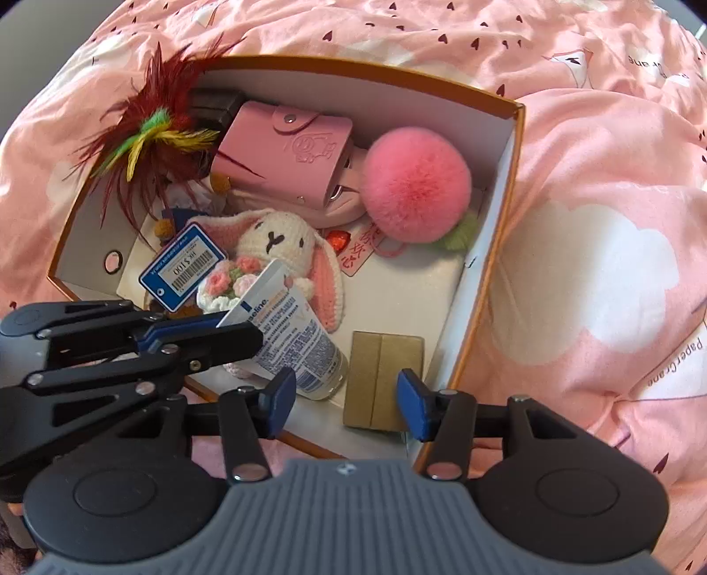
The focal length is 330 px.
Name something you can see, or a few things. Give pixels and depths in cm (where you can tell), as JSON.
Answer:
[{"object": "white lotion tube", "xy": [296, 341], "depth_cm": 18.5}, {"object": "feather toy", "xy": [155, 128], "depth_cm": 17.8}, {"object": "blue price tag", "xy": [184, 270], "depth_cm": 21.7}, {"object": "orange-rimmed white box", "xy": [508, 146]}, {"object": "crochet bunny", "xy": [283, 243], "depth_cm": 22.8}, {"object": "pink pompom", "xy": [416, 184], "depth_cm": 20.2}]

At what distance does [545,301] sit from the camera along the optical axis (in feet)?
0.568

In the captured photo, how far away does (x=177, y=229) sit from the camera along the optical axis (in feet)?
0.717

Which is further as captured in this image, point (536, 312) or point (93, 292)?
point (93, 292)

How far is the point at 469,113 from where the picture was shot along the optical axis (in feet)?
0.582

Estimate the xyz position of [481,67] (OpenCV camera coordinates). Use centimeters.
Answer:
(13.6, -23.7, 26.0)

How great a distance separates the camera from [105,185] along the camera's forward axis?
0.217 m

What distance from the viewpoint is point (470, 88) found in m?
0.158

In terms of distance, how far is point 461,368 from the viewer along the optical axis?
0.464ft

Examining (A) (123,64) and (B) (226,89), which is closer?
(B) (226,89)

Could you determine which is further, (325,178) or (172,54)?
(172,54)

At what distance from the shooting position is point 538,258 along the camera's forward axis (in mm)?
187

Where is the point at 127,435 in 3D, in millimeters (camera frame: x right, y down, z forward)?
(-55, 34, 64)

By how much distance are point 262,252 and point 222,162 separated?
0.091m

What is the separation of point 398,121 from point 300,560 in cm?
24.8

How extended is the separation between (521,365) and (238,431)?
0.161 meters

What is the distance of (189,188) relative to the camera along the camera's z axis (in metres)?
0.230

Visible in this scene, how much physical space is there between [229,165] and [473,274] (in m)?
0.201
